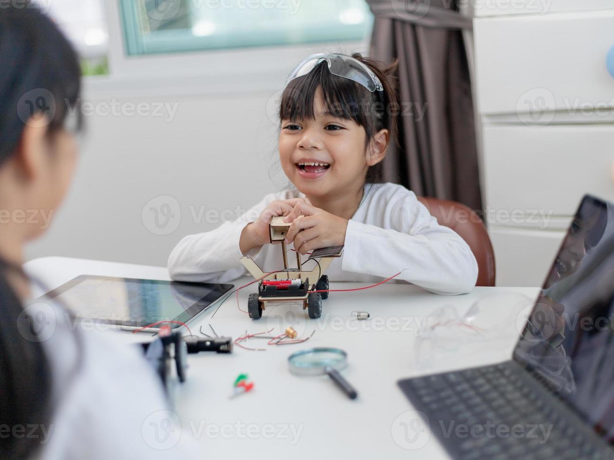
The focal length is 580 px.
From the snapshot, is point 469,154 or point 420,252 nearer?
point 420,252

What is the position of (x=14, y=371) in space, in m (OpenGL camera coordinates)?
(-0.21, -0.10, -0.41)

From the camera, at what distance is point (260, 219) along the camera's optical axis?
113 cm

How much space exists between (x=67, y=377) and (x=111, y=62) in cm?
209

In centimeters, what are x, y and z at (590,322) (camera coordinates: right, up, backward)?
(31, -10, -62)

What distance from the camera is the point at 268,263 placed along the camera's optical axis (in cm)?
137

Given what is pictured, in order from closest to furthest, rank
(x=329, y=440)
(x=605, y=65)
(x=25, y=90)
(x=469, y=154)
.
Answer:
(x=25, y=90), (x=329, y=440), (x=605, y=65), (x=469, y=154)

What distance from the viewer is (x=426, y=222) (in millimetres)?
1181

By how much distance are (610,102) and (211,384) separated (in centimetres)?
116

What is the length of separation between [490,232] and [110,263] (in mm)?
983

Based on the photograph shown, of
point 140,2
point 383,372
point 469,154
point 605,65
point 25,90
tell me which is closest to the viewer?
point 25,90

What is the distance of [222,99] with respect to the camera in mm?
2157

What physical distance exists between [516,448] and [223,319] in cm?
54

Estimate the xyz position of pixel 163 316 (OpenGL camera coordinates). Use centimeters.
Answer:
(-24, -14, -97)

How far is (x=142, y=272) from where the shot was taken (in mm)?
1224

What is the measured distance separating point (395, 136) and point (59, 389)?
1462mm

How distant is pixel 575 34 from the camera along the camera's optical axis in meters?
1.35

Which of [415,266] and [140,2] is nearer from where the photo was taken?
[415,266]

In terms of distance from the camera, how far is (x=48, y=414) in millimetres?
427

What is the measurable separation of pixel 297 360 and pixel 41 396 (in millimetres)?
386

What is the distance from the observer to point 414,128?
1858 mm

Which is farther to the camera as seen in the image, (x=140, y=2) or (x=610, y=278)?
(x=140, y=2)

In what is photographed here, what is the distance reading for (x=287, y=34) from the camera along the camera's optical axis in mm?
2180
